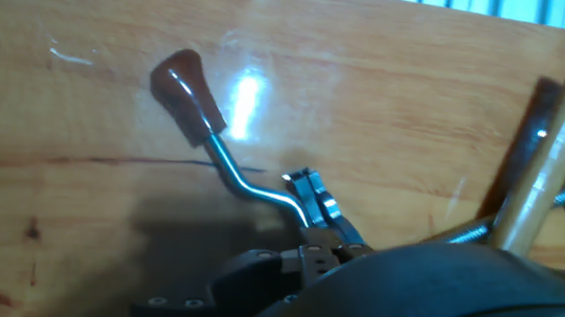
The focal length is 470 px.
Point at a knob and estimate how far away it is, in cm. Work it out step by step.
Position in the image: (180, 88)
Endpoints: (166, 59), (212, 133)
Size in pixels = √((212 - 166)² + (133 - 59)²) = 87 px
Real size ≈ 6.6 cm
Distance from the camera = focal length · real size / size in pixels = 470 · 6.6 / 87 = 35.7 cm
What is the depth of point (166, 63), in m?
0.360
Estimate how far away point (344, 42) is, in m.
0.412
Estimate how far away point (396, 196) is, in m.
0.411
